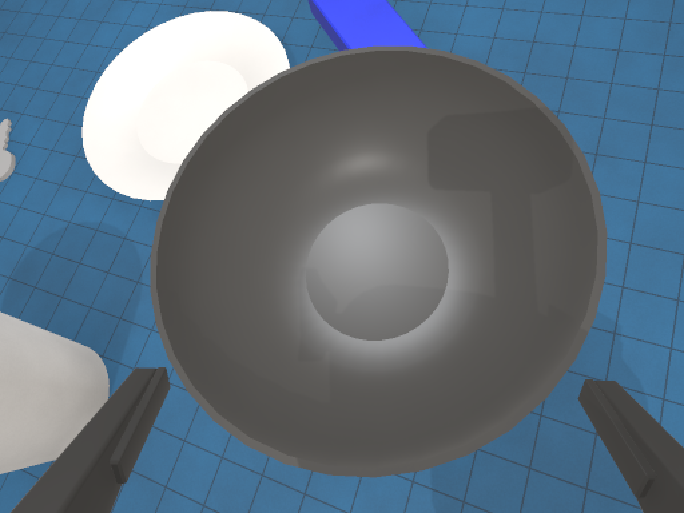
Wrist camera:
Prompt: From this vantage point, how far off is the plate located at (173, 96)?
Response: 12.2 inches

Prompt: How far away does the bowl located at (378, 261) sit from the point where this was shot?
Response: 9.5 inches

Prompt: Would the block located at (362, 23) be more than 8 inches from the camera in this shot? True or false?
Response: true

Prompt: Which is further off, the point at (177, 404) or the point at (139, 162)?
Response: the point at (139, 162)

